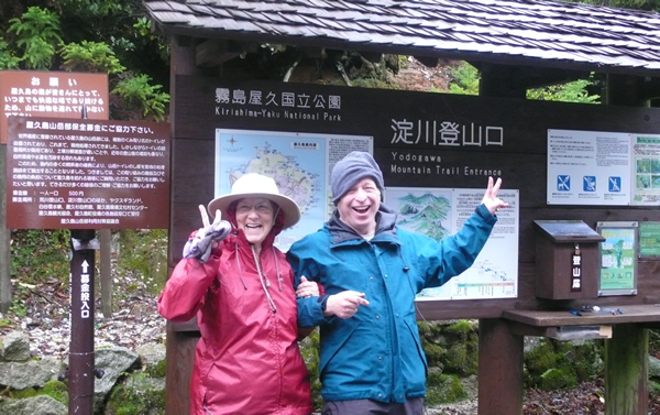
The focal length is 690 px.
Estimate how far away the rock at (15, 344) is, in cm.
592.6
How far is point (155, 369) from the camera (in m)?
6.008
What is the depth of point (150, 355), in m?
6.234
